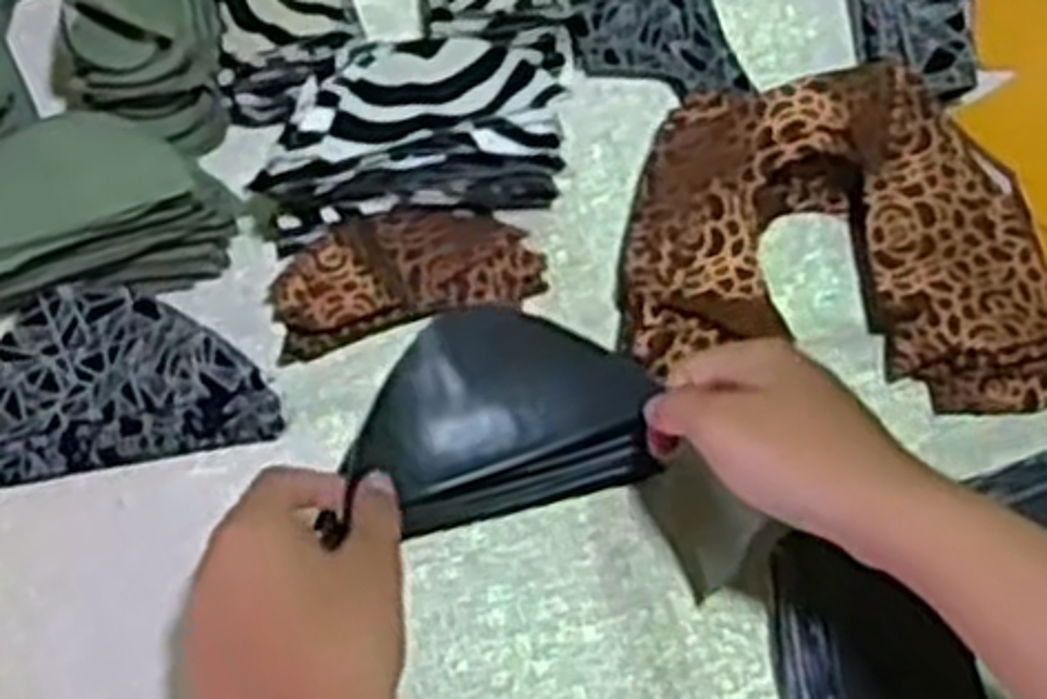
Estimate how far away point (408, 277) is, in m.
0.670
